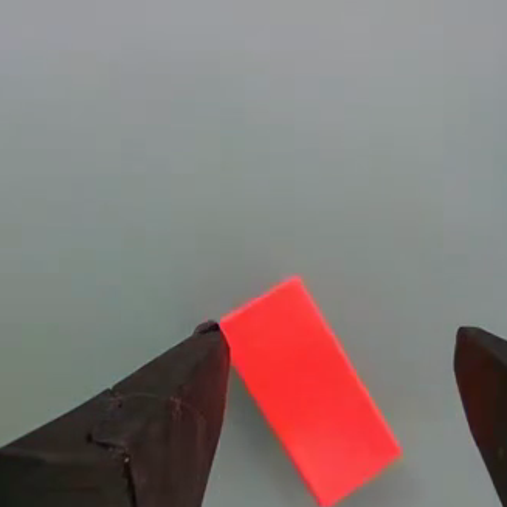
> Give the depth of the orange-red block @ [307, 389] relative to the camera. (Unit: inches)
That's 5.4 inches.
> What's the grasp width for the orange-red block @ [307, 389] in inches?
Somewhere near 1.1 inches.
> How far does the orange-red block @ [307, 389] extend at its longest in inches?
Somewhere around 2.3 inches.
